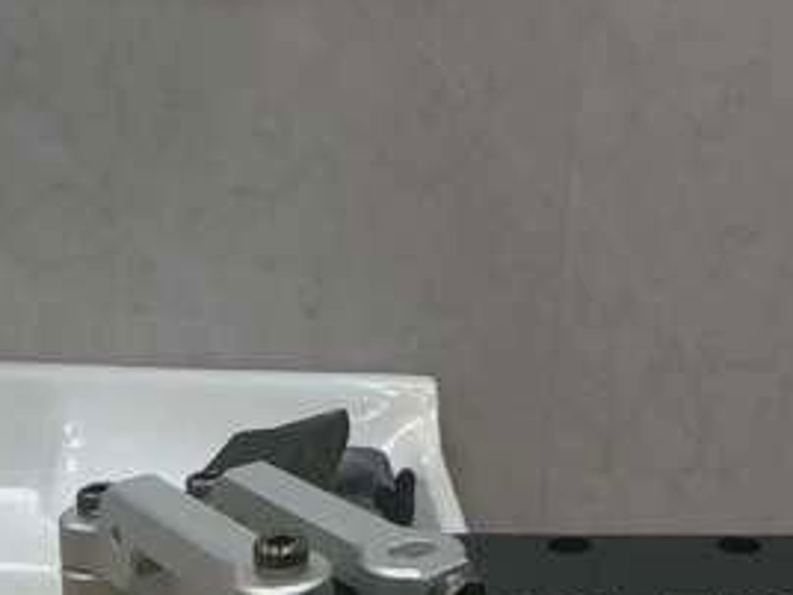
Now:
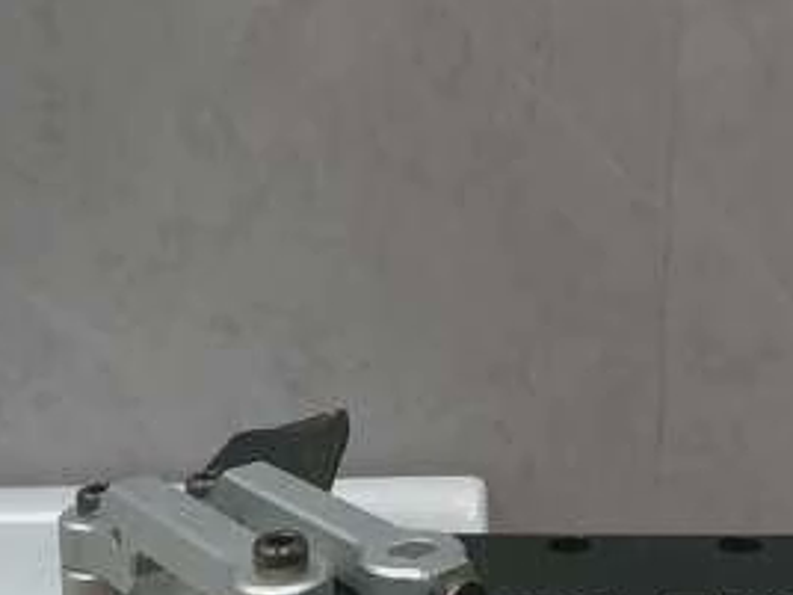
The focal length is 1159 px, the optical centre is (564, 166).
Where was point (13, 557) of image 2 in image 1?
[112, 409]
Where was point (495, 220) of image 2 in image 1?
[453, 203]
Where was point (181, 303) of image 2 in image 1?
[240, 245]
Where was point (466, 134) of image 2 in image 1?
[437, 144]
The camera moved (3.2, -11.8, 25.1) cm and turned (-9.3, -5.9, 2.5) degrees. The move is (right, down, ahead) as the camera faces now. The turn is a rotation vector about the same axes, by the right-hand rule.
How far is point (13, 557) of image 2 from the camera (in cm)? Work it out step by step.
Match in image 1: (112, 409)
Lens distortion: small
With the camera's turn undone = (112, 409) rotated by (9.3, 5.9, -2.5) degrees = (259, 228)
Shift in y = 228 − 557 = -329 px
Pixels from centre = 228 − 166 = 62 px
Depth = (focal length × move down − pixels from centre × move ahead) ÷ shift = (1159 × (-11.8) − 62 × 25.1) ÷ (-329) = (-13676.2 − 1556.2) ÷ (-329) = -15232.4 ÷ (-329) = 46.3 cm
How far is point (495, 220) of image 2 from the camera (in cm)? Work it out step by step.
Match in image 1: (453, 203)
Lens distortion: small
With the camera's turn undone = (453, 203) rotated by (9.3, 5.9, -2.5) degrees = (570, 16)
Shift in y = 16 − 220 = -204 px
Pixels from centre = 16 − 166 = -150 px
Depth = (focal length × move down − pixels from centre × move ahead) ÷ shift = (1159 × (-11.8) − (-150) × 25.1) ÷ (-204) = (-13676.2 − (-3765)) ÷ (-204) = -9911.2 ÷ (-204) = 48.6 cm
